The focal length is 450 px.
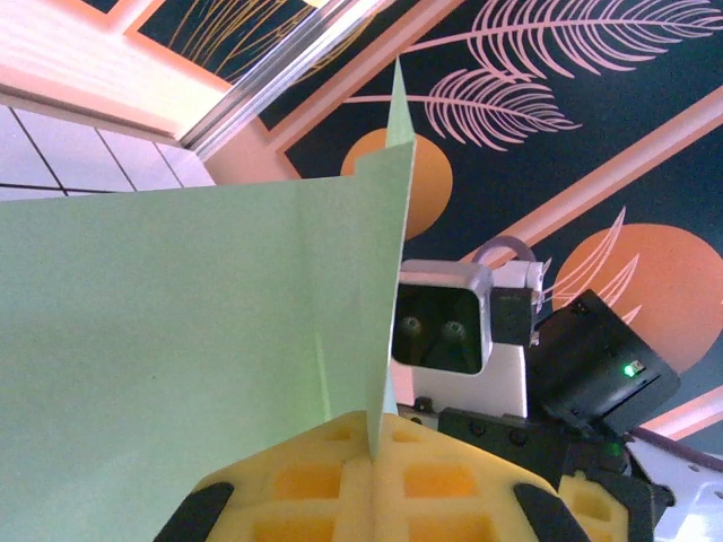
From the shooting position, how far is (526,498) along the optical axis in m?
0.060

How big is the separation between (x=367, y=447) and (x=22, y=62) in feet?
1.807

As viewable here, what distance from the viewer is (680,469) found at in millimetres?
278

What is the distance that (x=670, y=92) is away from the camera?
599mm

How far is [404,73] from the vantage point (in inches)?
26.99

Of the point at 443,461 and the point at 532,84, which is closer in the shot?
the point at 443,461

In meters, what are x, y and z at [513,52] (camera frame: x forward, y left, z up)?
(0.643, -0.223, 0.321)

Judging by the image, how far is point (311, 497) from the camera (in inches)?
2.83

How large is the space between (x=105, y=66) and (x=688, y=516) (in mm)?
664

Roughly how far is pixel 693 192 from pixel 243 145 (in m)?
0.677

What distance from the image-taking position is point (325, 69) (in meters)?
0.710

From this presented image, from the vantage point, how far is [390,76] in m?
0.690

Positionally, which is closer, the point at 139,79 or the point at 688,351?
the point at 139,79

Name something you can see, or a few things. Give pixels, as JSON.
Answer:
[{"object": "paper", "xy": [192, 339]}]

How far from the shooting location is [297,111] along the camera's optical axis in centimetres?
72.7

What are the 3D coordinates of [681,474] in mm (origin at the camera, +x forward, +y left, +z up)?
(274, -200, -125)

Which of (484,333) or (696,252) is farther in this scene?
(696,252)

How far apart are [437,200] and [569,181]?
0.191 m
